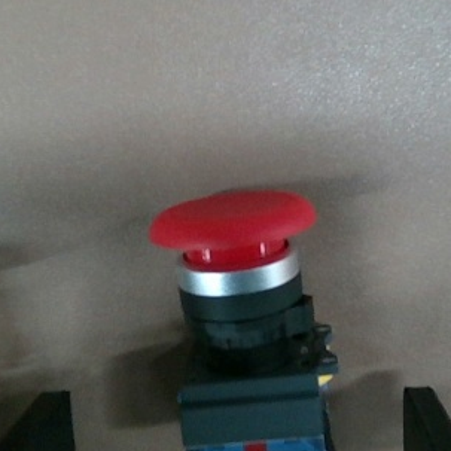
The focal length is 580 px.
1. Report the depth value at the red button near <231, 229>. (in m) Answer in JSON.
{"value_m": 0.132}
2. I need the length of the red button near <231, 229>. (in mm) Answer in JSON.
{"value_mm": 36}
